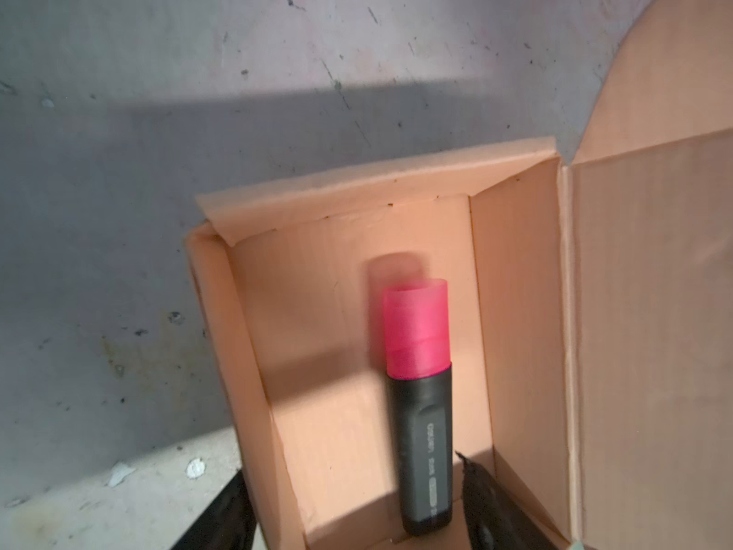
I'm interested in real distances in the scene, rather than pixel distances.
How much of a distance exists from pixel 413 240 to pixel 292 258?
0.162 feet

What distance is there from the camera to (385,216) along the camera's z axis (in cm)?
12.4

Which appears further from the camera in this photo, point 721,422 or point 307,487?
point 307,487

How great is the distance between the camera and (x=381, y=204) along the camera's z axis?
120 millimetres

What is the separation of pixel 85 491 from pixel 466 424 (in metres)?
0.149

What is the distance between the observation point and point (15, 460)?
90 mm

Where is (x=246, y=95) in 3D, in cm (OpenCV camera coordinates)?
(-3.9, -5.4, 10.4)

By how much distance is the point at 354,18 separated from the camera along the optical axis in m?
0.113

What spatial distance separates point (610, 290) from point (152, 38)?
155 millimetres

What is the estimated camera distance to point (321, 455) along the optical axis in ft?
0.397

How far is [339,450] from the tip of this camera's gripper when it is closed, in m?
0.035

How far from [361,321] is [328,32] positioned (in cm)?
9.7

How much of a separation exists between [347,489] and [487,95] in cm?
16.6

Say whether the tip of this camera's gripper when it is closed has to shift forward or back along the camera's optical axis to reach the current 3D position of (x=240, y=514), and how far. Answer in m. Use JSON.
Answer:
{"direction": "back", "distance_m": 0.018}

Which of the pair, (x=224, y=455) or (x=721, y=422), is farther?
(x=224, y=455)

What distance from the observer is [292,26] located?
0.350 feet

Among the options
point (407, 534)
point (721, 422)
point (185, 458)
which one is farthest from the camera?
point (407, 534)

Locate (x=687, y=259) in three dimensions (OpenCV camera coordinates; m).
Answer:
(0.083, -0.004, 0.082)

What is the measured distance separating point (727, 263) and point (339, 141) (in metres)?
0.113

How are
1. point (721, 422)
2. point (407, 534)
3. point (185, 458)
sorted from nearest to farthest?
point (721, 422), point (185, 458), point (407, 534)

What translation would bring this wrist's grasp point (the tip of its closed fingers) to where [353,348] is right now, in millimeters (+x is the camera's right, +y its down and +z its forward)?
(-4, -28, 30)

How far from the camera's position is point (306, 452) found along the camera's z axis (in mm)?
119

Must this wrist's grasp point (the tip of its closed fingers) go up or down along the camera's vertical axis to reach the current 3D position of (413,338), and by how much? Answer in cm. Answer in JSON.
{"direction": "up", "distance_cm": 3.4}

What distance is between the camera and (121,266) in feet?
0.313

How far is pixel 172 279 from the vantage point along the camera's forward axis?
0.330 feet

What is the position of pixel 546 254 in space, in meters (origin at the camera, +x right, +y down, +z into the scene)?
(0.063, -0.006, 0.109)

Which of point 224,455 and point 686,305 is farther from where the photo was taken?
point 224,455
